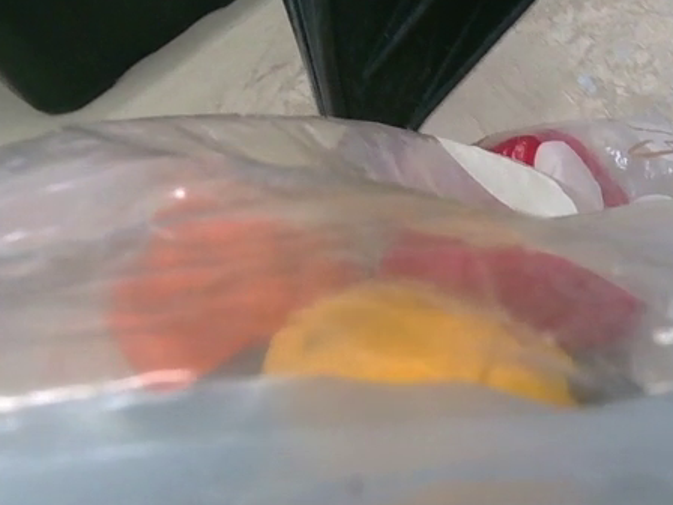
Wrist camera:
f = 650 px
How much more distant than the point at (571, 57) is the point at (71, 75)? Round it. Reply in plain English.

Taking the point at (571, 57) as the reference, the point at (71, 75) is farther away by 8 centimeters.

depth check: the point at (179, 2) beyond the point at (484, 41)?

yep

Depth to the point at (454, 136), please. Round it. Reply in plain English.

From the lens, the point at (454, 136) is about 32 centimeters away.

